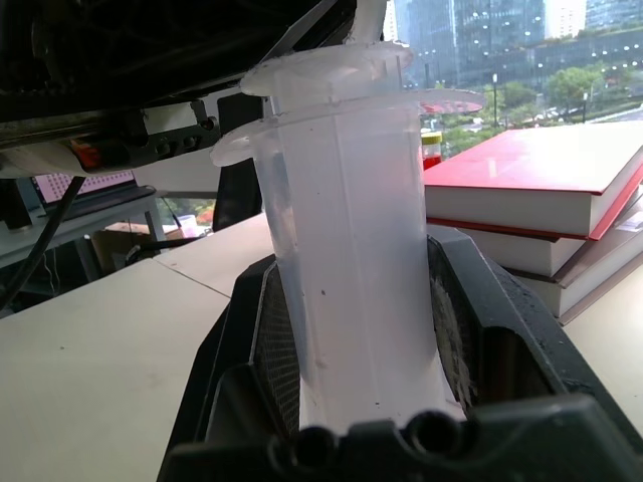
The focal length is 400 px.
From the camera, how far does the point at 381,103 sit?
0.231 ft

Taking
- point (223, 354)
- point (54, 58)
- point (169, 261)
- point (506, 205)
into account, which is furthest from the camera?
point (169, 261)

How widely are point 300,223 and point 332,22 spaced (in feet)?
0.129

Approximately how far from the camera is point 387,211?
7.6cm

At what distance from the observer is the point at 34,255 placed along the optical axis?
0.208 m

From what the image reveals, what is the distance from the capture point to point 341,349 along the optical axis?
0.084m

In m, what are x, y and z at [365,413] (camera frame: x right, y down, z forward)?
(0.011, 0.038, 0.088)

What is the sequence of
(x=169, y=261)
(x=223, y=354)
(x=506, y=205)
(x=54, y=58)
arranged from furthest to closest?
(x=169, y=261) > (x=506, y=205) > (x=54, y=58) > (x=223, y=354)

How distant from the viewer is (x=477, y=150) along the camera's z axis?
1.403ft

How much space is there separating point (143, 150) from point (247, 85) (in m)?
0.050

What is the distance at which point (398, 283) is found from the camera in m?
0.080

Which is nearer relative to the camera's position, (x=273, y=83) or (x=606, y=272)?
(x=273, y=83)

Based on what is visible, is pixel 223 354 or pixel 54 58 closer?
pixel 223 354

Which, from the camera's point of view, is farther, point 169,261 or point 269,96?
point 169,261

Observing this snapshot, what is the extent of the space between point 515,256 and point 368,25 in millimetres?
283

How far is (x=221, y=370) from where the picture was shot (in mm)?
61

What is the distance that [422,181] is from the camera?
0.267ft

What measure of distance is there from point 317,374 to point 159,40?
79 mm

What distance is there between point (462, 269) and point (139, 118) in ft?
0.287

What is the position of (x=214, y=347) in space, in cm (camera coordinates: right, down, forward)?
(-1.7, 1.8, 6.5)

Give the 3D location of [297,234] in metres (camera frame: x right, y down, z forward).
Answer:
(-0.004, -0.001, 0.079)

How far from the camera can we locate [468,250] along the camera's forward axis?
0.078 m

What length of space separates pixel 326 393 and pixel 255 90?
0.219ft
